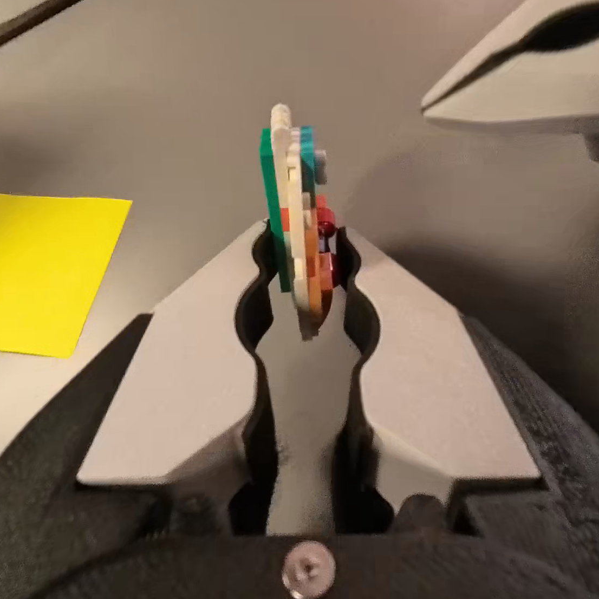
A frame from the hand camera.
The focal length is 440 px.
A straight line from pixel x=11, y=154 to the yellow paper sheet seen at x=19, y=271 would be 77 mm long.
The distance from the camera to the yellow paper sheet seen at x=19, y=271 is 199 mm.
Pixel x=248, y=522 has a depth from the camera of 146 mm.
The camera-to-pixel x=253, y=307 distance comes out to 101 mm.
